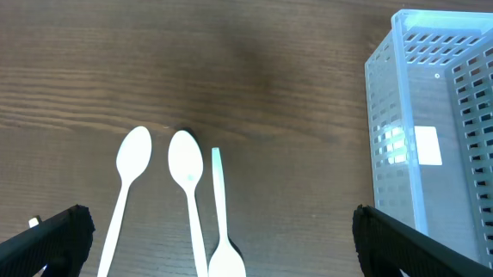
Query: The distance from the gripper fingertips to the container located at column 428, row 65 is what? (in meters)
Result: 0.377
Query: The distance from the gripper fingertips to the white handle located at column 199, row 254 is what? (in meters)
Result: 0.225
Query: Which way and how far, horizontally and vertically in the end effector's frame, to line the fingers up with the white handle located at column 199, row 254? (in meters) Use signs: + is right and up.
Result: -0.021, -0.181
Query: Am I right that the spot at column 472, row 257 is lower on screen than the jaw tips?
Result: yes
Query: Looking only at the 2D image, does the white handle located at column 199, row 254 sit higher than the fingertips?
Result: no
